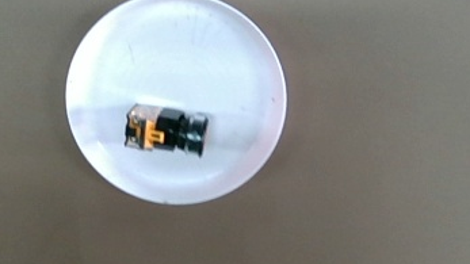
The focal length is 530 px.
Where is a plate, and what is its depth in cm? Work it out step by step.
Position in the image: (182, 50)
Endpoints: (67, 98), (286, 98)
Apparent size = 286 − 67 = 219 px
True size ≈ 18.5 cm
Depth = focal length × true size ÷ apparent size = 530 × 18.5 ÷ 219 = 44.8 cm
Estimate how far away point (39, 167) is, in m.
0.48
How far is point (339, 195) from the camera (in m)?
0.50
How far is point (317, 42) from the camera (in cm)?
43.9
